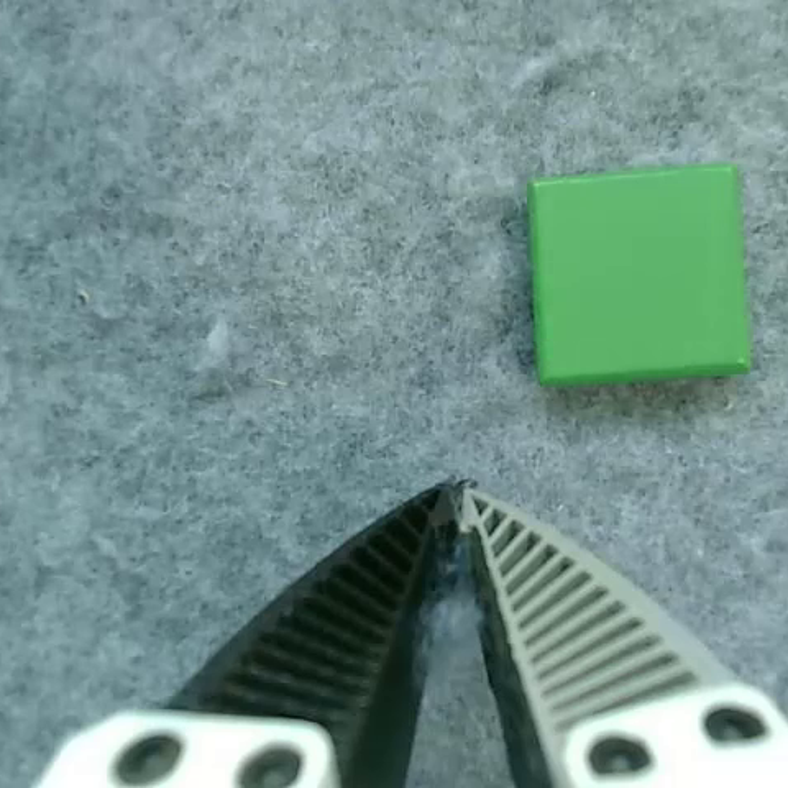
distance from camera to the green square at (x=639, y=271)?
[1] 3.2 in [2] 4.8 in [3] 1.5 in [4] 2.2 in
2
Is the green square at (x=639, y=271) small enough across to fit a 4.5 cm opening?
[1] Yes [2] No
1
